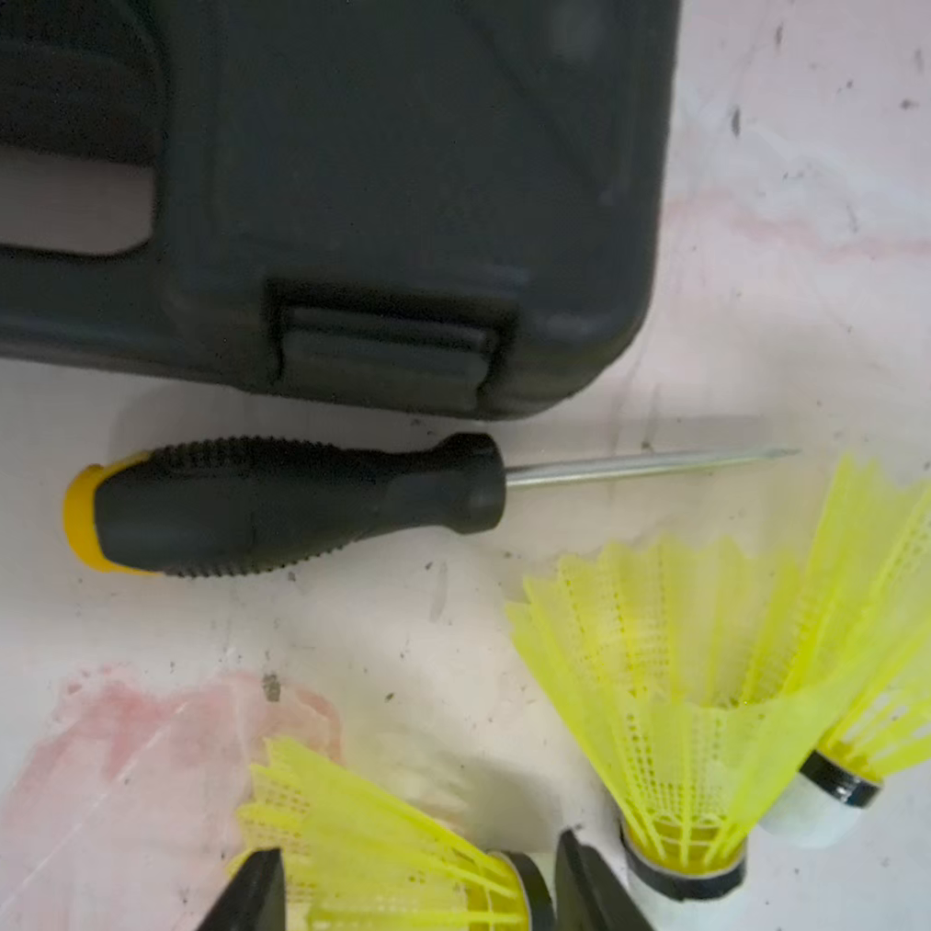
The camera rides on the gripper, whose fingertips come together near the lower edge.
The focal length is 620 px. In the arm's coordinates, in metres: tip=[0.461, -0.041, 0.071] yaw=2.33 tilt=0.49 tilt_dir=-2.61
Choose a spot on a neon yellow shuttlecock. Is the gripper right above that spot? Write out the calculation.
Neon yellow shuttlecock: pixel (431, 925)
Spot straight below the gripper: (395, 766)
Offset right in the image ≈ 0.004 m
Offset up in the image ≈ -0.018 m
Image right, in the arm's axes = (cos(yaw), sin(yaw)) = (cos(2.33), sin(2.33)) = (-0.688, 0.725)
Image up, in the arm's axes = (-sin(yaw), cos(yaw)) = (-0.725, -0.688)
Move = offset right × image right + offset up × image up = 0.004 × (-0.688, 0.725) + (-0.018) × (-0.725, -0.688) = (0.010, 0.015) m
New position = tip + move = (0.461, -0.041) + (0.010, 0.015) = (0.471, -0.026) m
Length of the move = √(0.010² + 0.015²) = 0.018 m
Lined up (within 0.02 m)? 0.018 < 0.02, so yes
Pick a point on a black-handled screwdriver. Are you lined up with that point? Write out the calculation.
Black-handled screwdriver: pixel (242, 503)
Spot straight below the gripper: (395, 766)
Offset right in the image ≈ -0.030 m
Offset up in the image ≈ 0.056 m
Image right, in the arm's axes = (cos(yaw), sin(yaw)) = (cos(2.33), sin(2.33)) = (-0.688, 0.725)
Image up, in the arm's axes = (-sin(yaw), cos(yaw)) = (-0.725, -0.688)
Move = offset right × image right + offset up × image up = -0.030 × (-0.688, 0.725) + 0.056 × (-0.725, -0.688) = (-0.020, -0.060) m
New position = tip + move = (0.461, -0.041) + (-0.020, -0.060) = (0.441, -0.101) m
Length of the move = √((-0.020)² + (-0.060)²) = 0.063 m
Lined up (within 0.02 m)? 0.063 ≥ 0.02, so no
